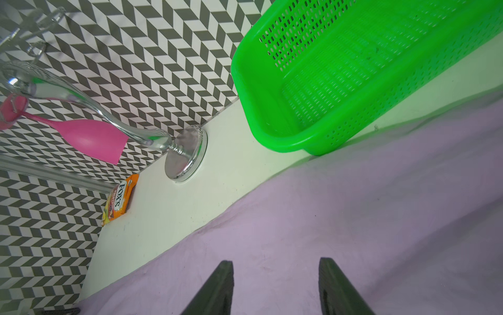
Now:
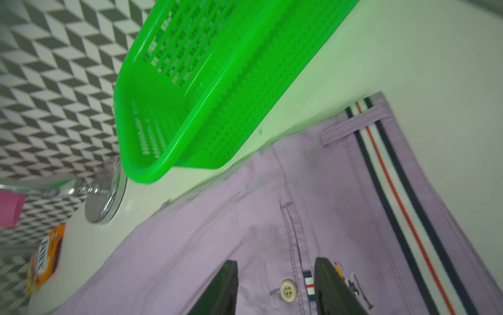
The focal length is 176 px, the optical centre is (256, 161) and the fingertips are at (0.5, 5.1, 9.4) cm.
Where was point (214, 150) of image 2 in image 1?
[336, 134]
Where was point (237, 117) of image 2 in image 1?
[372, 106]
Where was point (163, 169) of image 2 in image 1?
[304, 143]
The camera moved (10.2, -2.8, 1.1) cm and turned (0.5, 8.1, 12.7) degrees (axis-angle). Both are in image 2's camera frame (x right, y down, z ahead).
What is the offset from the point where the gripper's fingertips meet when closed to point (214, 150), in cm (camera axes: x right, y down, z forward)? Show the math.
In image 1: (336, 134)
Lens distortion: small
Corrected for the turn = (336, 134) rotated by (-0.5, -8.1, -12.7) degrees = (301, 123)
Parallax in x = 301 - 214 = 87 px
Pixels from centre = 301 - 256 = 45 px
Depth = (focal length × move right - pixels from centre × move ahead) / parallax = (176 × 10.2 - 45 × 1.1) / 87 = (1795.2 - 49.5) / 87 = 1745.7 / 87 = 20.1 cm
Right of the camera = (x - centre x) × depth / focal length = (214 - 256) × 20.1 / 176 = -4.8 cm
Down from the camera = (y - centre y) × depth / focal length = (150 - 161) × 20.1 / 176 = -1.3 cm
Offset = (right, down, depth) - fingertips = (-4.8, -1.3, 20.1) - (0.5, 5.1, 9.4) = (-5.3, -6.4, 10.7) cm
Between the fingers? no
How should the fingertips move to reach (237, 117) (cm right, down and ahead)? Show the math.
In image 1: (372, 106)
Lens distortion: small
Corrected for the turn = (372, 106) rotated by (-0.5, -8.1, -12.7) degrees = (326, 92)
Parallax in x = 326 - 237 = 89 px
Pixels from centre = 326 - 256 = 70 px
Depth = (focal length × move right - pixels from centre × move ahead) / parallax = (176 × 10.2 - 70 × 1.1) / 89 = (1795.2 - 77) / 89 = 1718.2 / 89 = 19.3 cm
Right of the camera ≈ -2.1 cm
Down from the camera ≈ -4.5 cm
Offset = (right, down, depth) - fingertips = (-2.1, -4.5, 19.3) - (0.5, 5.1, 9.4) = (-2.6, -9.6, 9.9) cm
Between the fingers? no
